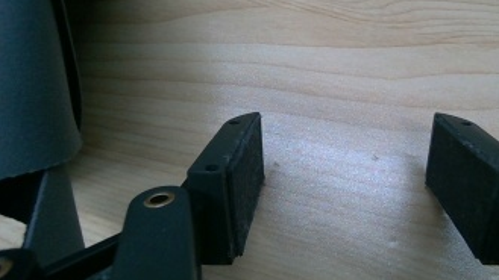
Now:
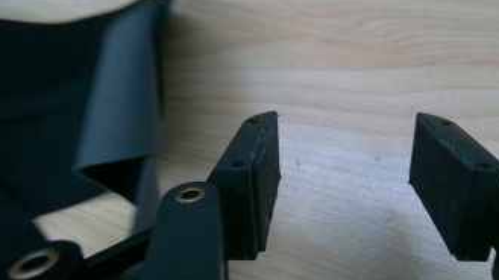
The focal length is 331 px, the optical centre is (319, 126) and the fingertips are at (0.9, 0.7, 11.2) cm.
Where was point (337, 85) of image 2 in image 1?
[324, 65]
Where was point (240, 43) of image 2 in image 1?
[202, 8]
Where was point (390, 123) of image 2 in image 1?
[390, 114]
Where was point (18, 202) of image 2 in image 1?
out of view
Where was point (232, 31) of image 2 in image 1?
out of view
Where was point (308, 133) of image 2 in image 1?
[289, 126]
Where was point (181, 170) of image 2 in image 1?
[121, 172]
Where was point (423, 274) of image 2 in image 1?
out of view
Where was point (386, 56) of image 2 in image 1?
[382, 32]
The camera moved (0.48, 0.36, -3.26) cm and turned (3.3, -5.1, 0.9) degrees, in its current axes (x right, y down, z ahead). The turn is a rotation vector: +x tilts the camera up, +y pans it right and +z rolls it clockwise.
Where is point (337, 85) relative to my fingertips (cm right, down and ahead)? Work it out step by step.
In image 1: (324, 65)
Lens distortion: small
With the camera's turn undone = (324, 65) rotated by (-3.3, 5.1, -0.9) degrees = (353, 84)
Shift in x = 353 − 337 = 16 px
Pixels from centre = 353 − 319 = 34 px
Depth = (focal length × move right − pixels from centre × move ahead) / shift = (331 × 0.48 − 34 × (-3.26)) / 16 = (158.88 − (-110.84)) / 16 = 269.72 / 16 = 16.9 cm
Right of the camera = (x − centre x) × depth / focal length = (337 − 319) × 16.9 / 331 = 0.9 cm
Down from the camera = (y − centre y) × depth / focal length = (85 − 126) × 16.9 / 331 = -2.1 cm
From the fingertips = (right, down, depth) − fingertips = (0.9, -2.1, 16.9) − (0.9, 0.7, 11.2) = (0.0, -2.8, 5.7) cm
Is that point where the fingertips would close? no
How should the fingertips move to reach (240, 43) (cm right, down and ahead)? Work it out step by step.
In image 1: (202, 8)
Lens distortion: small
With the camera's turn undone = (202, 8) rotated by (-3.3, 5.1, -0.9) degrees = (234, 33)
Shift in y = 33 − 43 = -10 px
Pixels from centre = 33 − 126 = -93 px
Depth = (focal length × move down − pixels from centre × move ahead) / shift = (331 × 0.36 − (-93) × (-3.26)) / (-10) = (119.16 − 303.18) / (-10) = -184.02 / (-10) = 18.4 cm
Right of the camera = (x − centre x) × depth / focal length = (240 − 319) × 18.4 / 331 = -4.4 cm
Down from the camera = (y − centre y) × depth / focal length = (43 − 126) × 18.4 / 331 = -4.6 cm
From the fingertips = (right, down, depth) − fingertips = (-4.4, -4.6, 18.4) − (0.9, 0.7, 11.2) = (-5.3, -5.3, 7.2) cm
Is that point where the fingertips would close? no
